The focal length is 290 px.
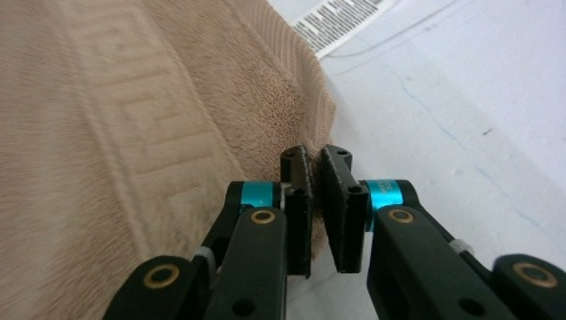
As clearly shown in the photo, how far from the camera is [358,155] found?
119 millimetres

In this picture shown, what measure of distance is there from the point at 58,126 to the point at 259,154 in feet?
0.352

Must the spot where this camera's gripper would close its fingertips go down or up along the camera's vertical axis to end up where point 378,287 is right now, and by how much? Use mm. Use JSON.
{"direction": "down", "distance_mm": 24}

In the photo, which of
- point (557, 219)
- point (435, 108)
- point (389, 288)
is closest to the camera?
point (389, 288)

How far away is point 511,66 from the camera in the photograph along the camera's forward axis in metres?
0.123

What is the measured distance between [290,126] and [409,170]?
0.165 feet

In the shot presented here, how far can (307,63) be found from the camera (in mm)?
125

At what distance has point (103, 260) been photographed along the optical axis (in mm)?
104

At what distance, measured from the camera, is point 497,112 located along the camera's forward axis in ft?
0.381

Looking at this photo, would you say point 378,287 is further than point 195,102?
No

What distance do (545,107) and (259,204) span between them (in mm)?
120

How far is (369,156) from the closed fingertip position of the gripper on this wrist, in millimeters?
28

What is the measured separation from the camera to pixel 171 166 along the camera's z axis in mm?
123

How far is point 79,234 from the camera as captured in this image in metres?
0.111

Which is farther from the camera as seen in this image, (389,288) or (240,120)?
(240,120)

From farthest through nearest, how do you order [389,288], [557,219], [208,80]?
[208,80]
[557,219]
[389,288]

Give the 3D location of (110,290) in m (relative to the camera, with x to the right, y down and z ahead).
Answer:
(-0.059, 0.044, 0.098)

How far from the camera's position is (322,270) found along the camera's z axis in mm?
94

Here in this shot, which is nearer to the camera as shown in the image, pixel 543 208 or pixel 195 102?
pixel 543 208

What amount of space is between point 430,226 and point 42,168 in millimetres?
159

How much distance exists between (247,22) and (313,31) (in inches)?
1.42

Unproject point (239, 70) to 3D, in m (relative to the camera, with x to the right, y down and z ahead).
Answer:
(-0.021, -0.044, 0.142)

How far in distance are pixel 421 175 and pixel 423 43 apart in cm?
6.5

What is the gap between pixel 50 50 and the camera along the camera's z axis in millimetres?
169

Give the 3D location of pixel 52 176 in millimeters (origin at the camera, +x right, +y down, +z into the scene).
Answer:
(-103, 8, 129)

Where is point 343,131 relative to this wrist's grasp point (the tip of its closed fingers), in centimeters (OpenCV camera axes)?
(1.6, -1.8, 0.6)

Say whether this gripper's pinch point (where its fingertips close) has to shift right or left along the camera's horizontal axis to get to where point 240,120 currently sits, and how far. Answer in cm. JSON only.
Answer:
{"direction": "left", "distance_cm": 2.7}
